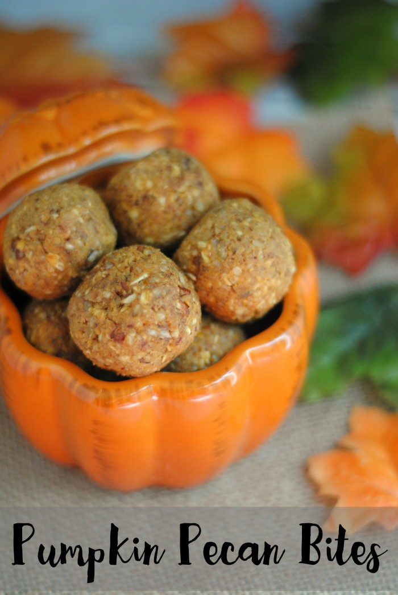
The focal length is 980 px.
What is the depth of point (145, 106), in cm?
29.7
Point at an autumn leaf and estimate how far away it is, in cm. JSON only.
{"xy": [239, 142], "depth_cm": 39.6}
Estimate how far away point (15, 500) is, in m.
0.282
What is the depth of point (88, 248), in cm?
26.0
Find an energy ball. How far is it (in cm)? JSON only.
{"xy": [134, 311], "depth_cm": 24.4}
